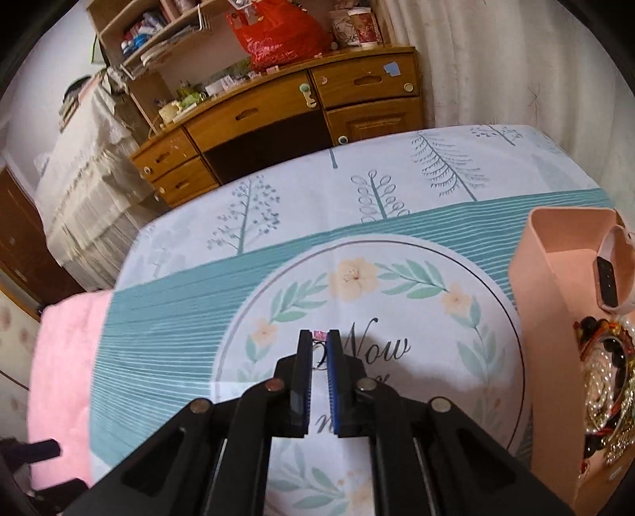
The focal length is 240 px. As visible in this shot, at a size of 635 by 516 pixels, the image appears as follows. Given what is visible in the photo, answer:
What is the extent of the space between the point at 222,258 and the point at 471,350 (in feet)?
0.69

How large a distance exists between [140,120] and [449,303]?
1.42 metres

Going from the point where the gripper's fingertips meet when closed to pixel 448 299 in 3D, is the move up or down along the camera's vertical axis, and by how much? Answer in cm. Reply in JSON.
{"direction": "up", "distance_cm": 2.1}

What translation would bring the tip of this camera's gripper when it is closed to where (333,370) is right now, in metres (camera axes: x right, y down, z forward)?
(0.004, -0.002, -0.046)

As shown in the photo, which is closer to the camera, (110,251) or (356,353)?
(356,353)

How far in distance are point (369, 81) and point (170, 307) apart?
790 mm

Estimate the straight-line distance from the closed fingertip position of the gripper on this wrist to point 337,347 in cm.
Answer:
3.1

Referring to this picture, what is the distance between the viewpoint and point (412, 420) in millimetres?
61

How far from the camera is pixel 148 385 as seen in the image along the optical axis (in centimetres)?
16.1

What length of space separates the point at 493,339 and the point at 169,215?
0.41 metres

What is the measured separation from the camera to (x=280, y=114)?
0.68m

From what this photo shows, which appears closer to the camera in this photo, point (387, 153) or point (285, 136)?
point (387, 153)

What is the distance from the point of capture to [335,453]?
0.341 ft

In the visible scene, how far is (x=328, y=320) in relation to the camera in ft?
0.49

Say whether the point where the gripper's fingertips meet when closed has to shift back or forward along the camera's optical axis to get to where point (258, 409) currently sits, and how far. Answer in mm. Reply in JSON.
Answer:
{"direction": "back", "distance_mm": 68}

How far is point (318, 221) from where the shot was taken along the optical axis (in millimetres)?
200

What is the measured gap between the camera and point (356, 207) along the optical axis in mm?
197

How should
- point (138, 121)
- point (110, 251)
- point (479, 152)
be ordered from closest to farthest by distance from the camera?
point (479, 152) → point (138, 121) → point (110, 251)

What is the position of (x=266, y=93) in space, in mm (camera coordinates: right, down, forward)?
(-166, -582, 613)

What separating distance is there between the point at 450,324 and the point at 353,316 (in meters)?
0.06

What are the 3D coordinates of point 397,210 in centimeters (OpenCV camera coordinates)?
(6.3, -5.1, 18.2)

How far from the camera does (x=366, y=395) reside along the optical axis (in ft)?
0.23

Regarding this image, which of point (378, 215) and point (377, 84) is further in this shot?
point (377, 84)

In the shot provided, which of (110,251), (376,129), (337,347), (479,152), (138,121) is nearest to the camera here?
(337,347)

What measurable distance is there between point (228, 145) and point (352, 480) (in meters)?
0.97

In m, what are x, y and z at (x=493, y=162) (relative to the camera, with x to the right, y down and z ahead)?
(0.179, -0.114, 0.181)

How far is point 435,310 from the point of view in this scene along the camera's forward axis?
13.1 cm
